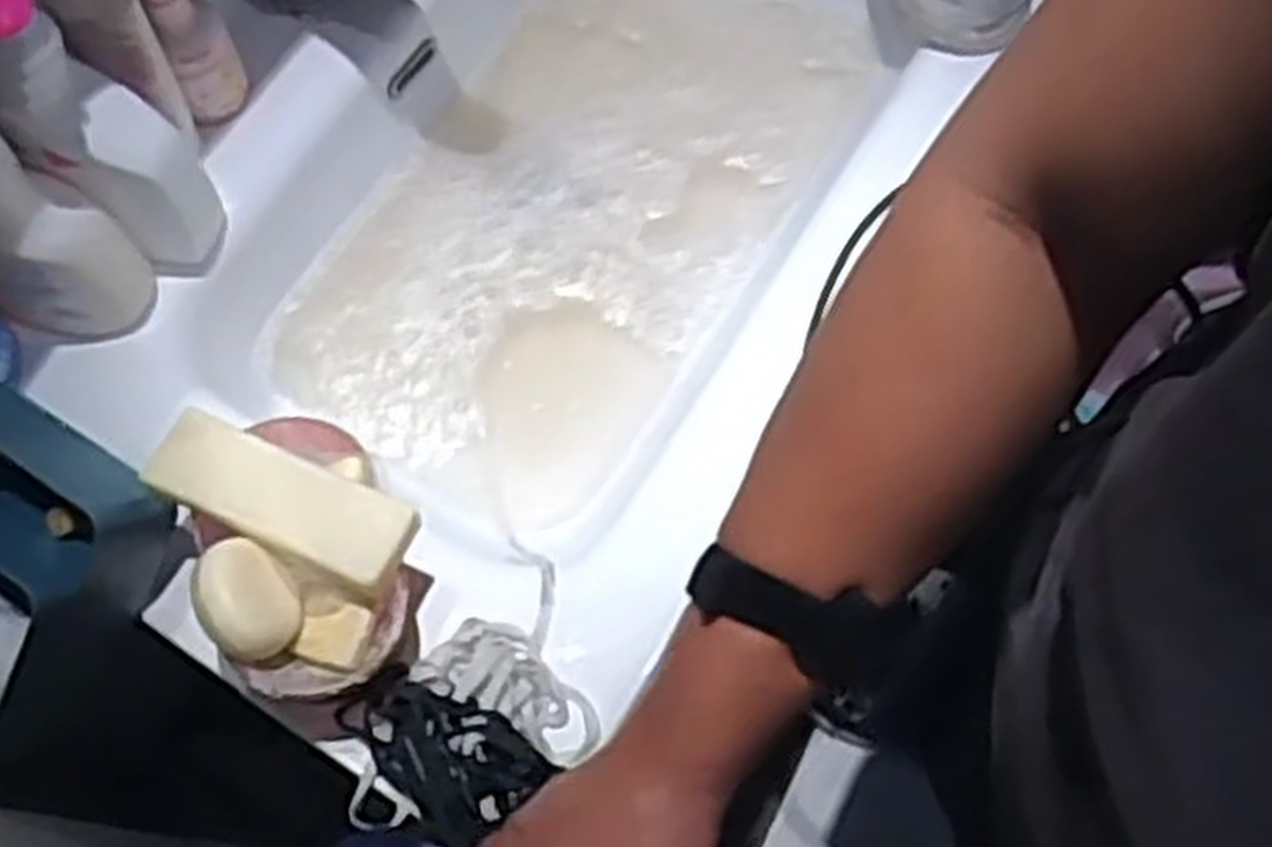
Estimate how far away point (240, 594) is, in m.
0.640
